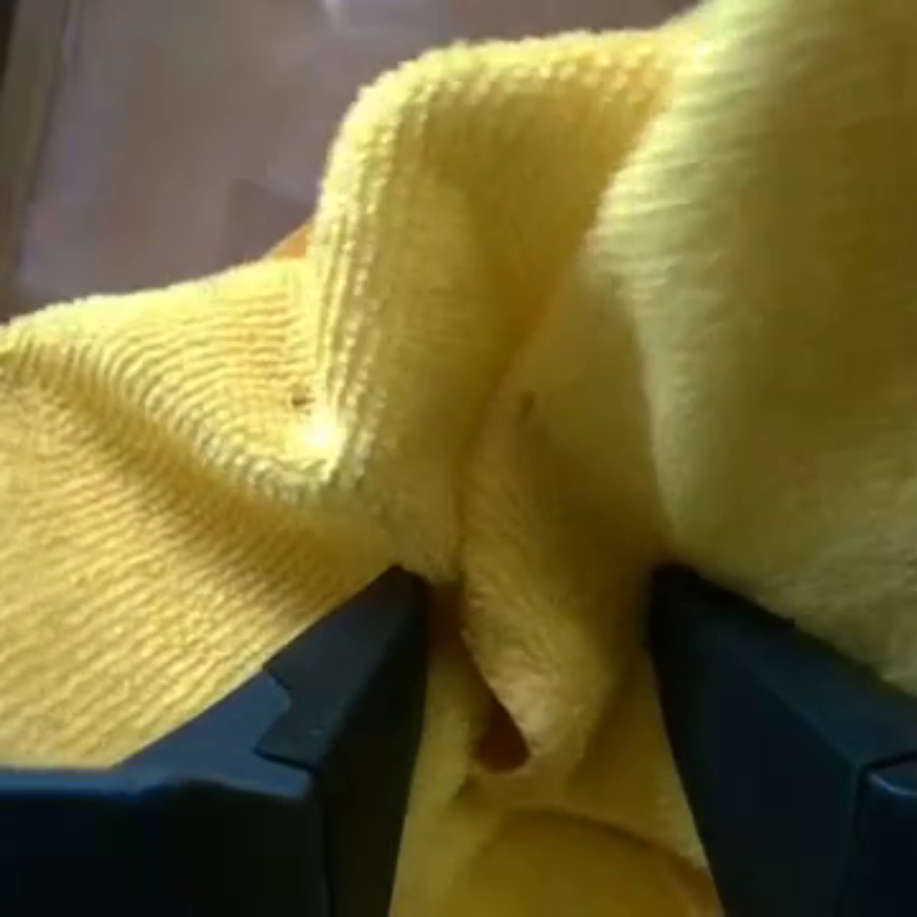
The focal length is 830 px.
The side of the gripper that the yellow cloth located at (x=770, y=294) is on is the right.
